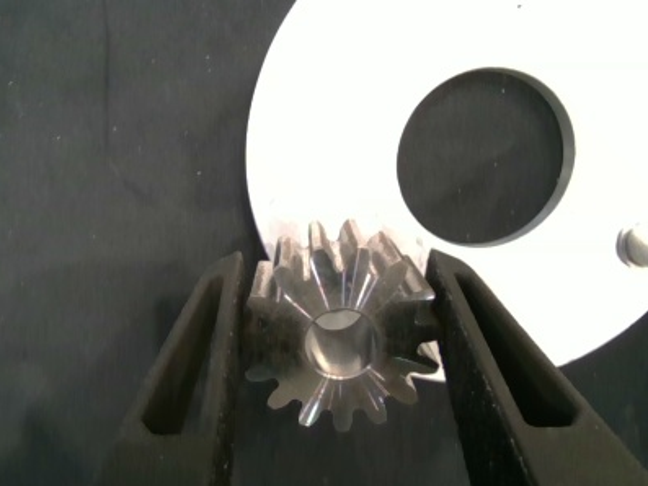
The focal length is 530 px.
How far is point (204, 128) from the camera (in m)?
0.160
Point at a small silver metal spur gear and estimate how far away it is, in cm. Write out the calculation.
Position in the image: (338, 304)
Opposite edges: (341, 229), (341, 429)
Size in the image = 429 − 229 = 200 px
True size ≈ 4.5 cm
Distance from the camera = focal length × true size / size in the image = 530 × 4.5 / 200 = 11.9 cm
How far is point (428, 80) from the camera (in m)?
0.146
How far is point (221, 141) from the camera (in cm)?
16.1
